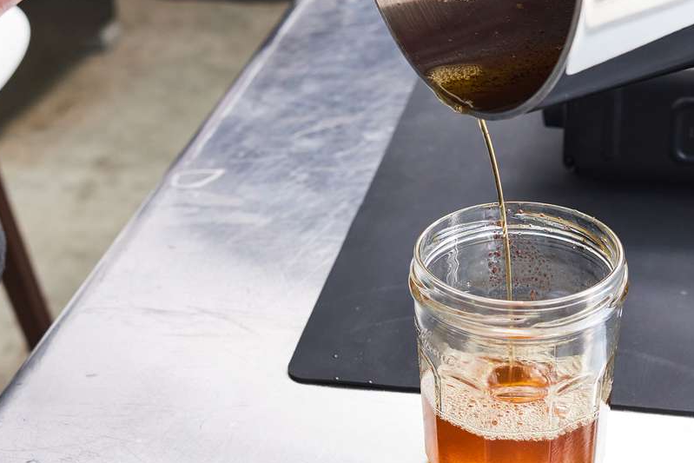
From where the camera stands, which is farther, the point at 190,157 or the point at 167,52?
the point at 167,52

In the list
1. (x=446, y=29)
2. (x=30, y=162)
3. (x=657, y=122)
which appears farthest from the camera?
(x=30, y=162)

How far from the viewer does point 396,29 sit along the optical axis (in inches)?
25.0

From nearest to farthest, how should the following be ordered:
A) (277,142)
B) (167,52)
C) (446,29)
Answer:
1. (446,29)
2. (277,142)
3. (167,52)

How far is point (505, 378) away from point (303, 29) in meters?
0.70

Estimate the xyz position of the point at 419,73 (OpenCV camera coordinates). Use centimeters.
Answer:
(4, -9, 63)

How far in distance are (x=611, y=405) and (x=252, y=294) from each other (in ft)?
0.85

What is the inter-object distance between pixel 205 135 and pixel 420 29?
42 centimetres

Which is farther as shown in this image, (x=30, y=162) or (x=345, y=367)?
(x=30, y=162)

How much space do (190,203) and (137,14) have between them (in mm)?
2601

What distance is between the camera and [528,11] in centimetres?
62

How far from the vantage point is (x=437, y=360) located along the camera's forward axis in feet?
2.03

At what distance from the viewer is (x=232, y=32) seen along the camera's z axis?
127 inches

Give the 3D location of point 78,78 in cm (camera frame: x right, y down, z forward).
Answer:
(-70, -40, 302)

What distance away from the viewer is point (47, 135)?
276 cm

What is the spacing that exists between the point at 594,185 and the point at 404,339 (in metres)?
0.26

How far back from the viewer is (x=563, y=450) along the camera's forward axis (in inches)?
23.1

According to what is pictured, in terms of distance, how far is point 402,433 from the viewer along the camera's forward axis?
0.67m

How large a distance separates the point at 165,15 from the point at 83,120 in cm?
68

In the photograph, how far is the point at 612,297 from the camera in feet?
1.94

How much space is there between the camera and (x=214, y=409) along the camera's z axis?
2.29 ft

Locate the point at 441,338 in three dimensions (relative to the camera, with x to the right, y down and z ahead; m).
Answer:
(0.05, 0.06, 0.61)

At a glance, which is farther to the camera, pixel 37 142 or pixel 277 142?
pixel 37 142
